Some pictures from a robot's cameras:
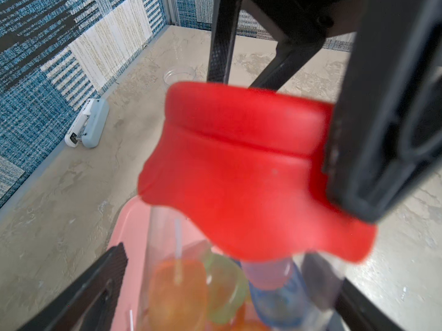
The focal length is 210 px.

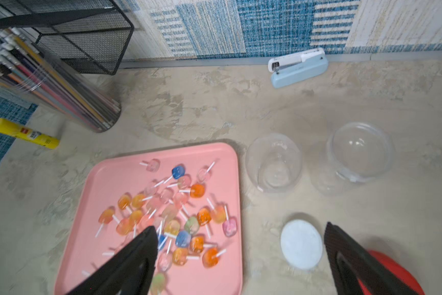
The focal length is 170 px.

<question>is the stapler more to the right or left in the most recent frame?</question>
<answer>right</answer>
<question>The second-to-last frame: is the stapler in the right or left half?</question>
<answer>left</answer>
